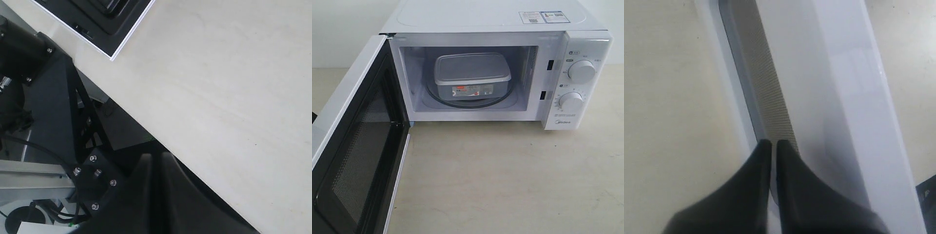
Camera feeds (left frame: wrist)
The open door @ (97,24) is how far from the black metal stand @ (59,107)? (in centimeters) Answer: Approx. 19.9 centimeters.
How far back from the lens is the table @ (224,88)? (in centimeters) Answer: Approx. 33.4 centimeters.
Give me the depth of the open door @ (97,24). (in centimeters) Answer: Approx. 37.3 centimeters.
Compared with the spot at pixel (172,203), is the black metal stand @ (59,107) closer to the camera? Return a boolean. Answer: False
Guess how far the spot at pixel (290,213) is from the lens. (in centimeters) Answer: Approx. 26.0 centimeters.
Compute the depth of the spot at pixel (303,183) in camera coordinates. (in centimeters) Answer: Approx. 26.4 centimeters.
